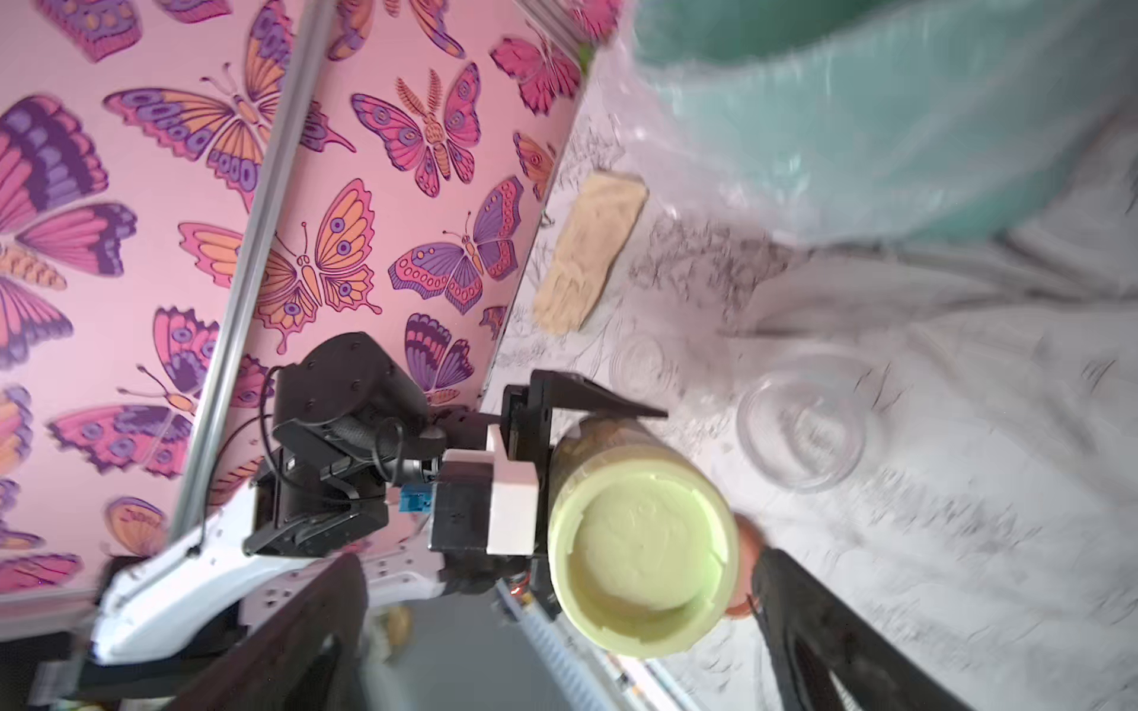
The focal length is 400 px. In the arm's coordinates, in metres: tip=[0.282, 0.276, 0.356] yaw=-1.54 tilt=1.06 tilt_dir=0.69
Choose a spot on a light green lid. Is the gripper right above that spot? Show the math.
Light green lid: pixel (642, 524)
Where the gripper would land: (732, 541)
Offset right in the picture: about -0.028 m
Offset up in the picture: about 0.004 m
Picture right, in the arm's axes = (cos(yaw), sin(yaw)) = (cos(-1.54), sin(-1.54)) = (0.031, -1.000)
Picture up, in the arm's axes = (-sin(yaw), cos(yaw)) = (1.000, 0.031)
Move = offset right * picture right + offset up * picture up = -0.028 * (0.031, -1.000) + 0.004 * (1.000, 0.031) = (0.003, 0.028) m
Target = tip + move = (0.282, 0.276) + (0.003, 0.028) = (0.285, 0.304) m
Distance to move = sqrt(0.003^2 + 0.028^2) = 0.028 m
Lined up (within 0.02 m)? 0.028 >= 0.02, so no
